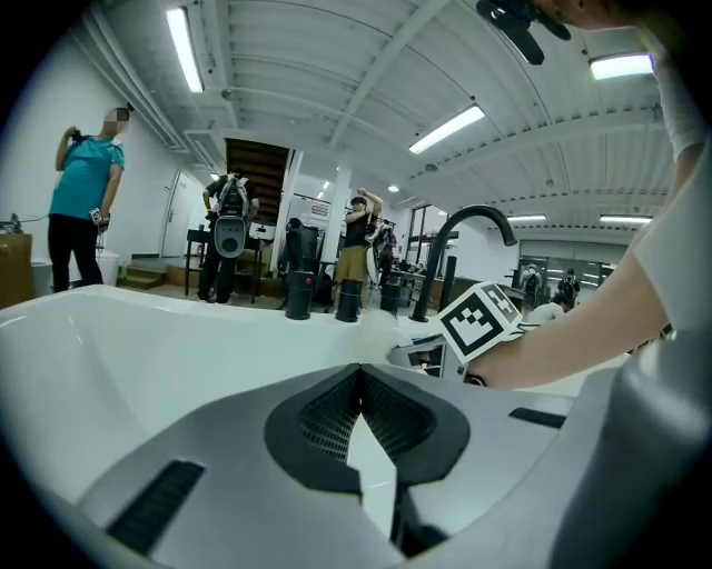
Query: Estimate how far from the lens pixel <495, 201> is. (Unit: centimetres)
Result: approx. 310.7 centimetres
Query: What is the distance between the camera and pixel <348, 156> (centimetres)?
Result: approx. 261.3 centimetres
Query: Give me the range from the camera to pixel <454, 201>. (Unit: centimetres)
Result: approx. 379.2 centimetres
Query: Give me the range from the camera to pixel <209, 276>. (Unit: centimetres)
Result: approx. 150.3 centimetres
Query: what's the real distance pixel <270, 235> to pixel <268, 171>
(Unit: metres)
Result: approx. 1.329 metres
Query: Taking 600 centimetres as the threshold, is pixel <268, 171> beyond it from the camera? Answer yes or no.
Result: no
